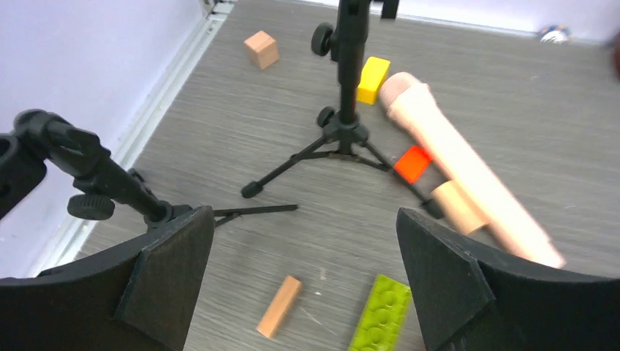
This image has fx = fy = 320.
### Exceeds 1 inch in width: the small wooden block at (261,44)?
Yes

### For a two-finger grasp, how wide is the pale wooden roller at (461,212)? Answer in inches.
1.0 inches

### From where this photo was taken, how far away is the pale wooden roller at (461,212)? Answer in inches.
11.4 inches

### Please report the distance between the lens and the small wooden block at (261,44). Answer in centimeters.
39.6 centimeters

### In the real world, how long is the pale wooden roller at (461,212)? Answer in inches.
2.0 inches

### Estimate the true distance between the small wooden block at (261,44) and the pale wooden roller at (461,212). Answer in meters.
0.302 meters

